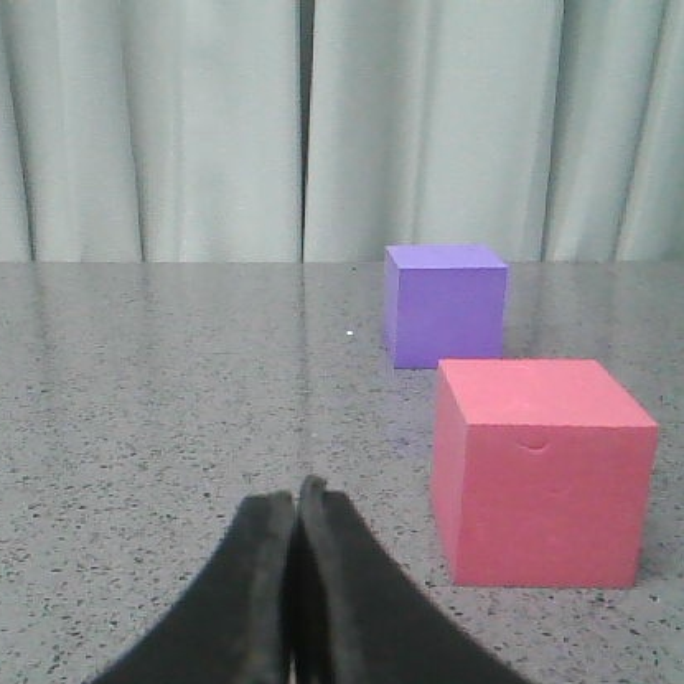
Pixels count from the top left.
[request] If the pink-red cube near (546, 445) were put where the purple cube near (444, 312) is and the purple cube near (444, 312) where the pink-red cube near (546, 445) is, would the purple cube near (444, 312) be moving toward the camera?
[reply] Yes
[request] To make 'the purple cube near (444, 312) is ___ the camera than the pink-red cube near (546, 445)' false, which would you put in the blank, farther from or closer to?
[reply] Closer to
